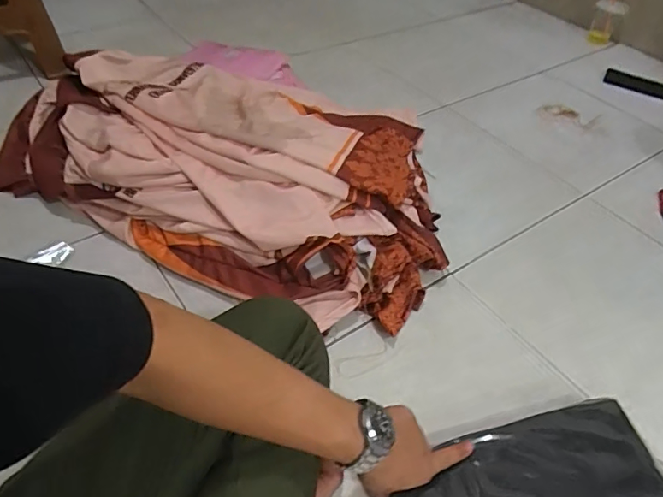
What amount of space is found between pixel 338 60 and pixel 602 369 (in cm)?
91.7

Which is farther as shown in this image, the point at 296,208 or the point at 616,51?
the point at 616,51

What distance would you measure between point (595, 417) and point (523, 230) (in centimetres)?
38.2

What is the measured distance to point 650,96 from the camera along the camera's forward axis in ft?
4.109

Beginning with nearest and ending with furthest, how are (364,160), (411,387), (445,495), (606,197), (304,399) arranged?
(304,399) < (445,495) < (411,387) < (364,160) < (606,197)

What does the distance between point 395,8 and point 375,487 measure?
1196 millimetres

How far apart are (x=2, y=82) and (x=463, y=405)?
1086mm

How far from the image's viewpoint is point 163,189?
758 mm

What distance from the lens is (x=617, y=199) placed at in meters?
0.991

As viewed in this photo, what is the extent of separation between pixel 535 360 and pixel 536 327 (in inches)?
2.80

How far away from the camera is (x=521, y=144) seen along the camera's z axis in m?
1.075

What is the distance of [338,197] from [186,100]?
303mm

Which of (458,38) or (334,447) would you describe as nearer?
(334,447)

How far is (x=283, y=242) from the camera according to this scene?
72.4cm

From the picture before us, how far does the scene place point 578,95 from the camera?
1.223 metres

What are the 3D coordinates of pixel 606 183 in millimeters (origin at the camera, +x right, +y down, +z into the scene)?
(554, -131, 1021)

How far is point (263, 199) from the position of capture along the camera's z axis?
0.750 m

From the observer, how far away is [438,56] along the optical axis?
1259 mm

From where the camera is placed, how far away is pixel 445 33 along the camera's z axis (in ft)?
4.244

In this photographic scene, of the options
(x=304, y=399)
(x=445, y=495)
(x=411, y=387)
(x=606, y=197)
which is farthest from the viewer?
(x=606, y=197)

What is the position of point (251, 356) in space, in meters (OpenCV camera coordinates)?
(-0.063, 0.085, 0.392)

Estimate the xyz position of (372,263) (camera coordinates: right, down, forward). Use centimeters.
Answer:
(6.2, 2.3, 75.8)

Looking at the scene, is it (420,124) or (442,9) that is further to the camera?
(442,9)
